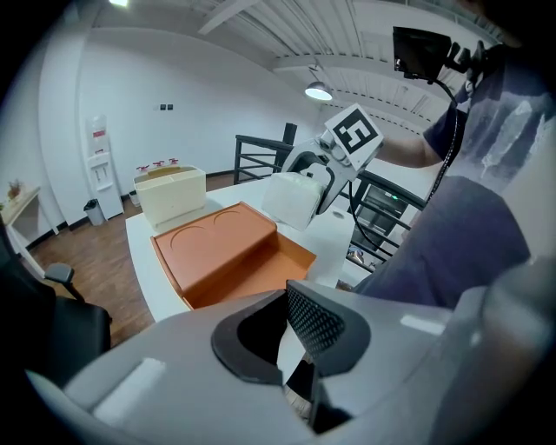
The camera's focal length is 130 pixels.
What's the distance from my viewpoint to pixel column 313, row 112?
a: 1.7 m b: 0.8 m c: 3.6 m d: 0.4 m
c: 3.6 m
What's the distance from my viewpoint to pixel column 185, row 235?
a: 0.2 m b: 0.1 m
a: 0.2 m
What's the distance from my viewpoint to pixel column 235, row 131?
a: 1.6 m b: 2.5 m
b: 2.5 m
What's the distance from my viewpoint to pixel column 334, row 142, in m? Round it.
0.2 m
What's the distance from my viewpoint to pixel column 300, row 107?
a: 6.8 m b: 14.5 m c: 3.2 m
c: 3.2 m
